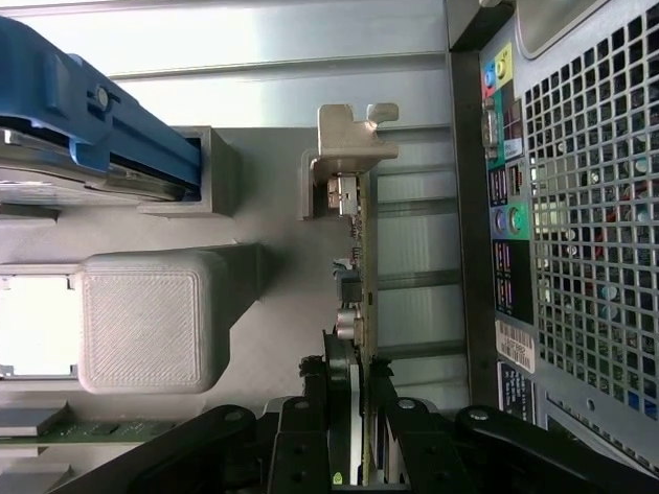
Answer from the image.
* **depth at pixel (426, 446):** 3.3 in
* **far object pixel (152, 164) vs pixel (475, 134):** Pixel (475, 134)
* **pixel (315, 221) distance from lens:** 8.7 in
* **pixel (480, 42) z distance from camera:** 7.8 in
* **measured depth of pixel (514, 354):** 7.7 in
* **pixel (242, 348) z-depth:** 8.7 in
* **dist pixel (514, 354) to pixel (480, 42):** 6.0 in
